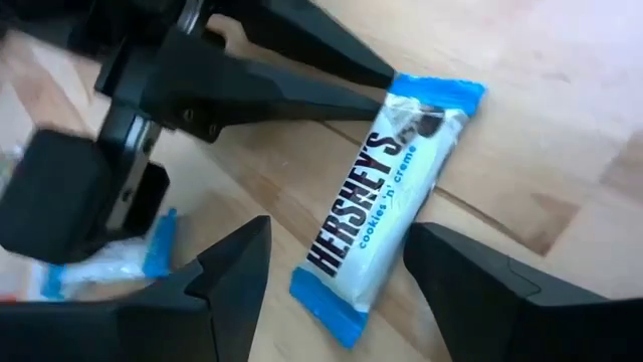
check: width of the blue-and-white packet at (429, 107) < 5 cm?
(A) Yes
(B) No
(A) Yes

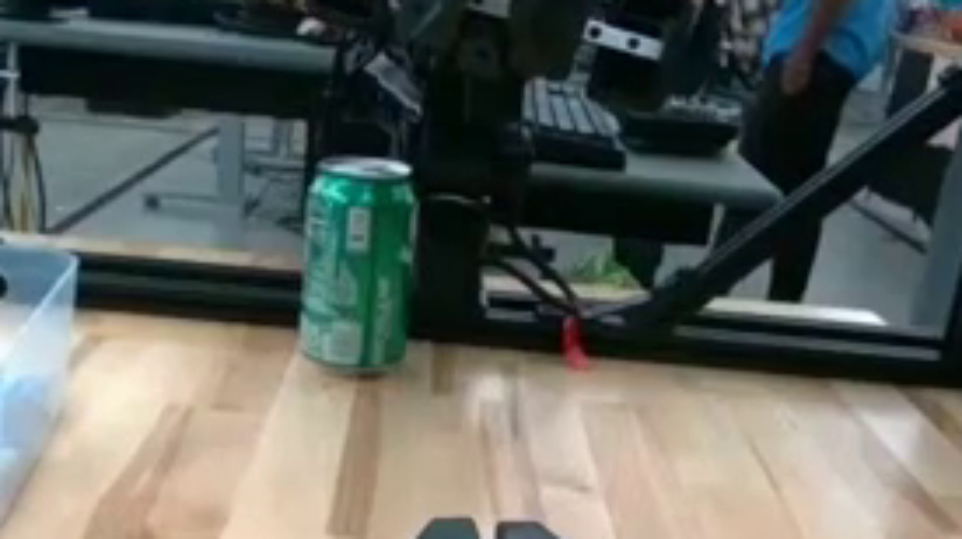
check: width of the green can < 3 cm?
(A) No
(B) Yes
(A) No

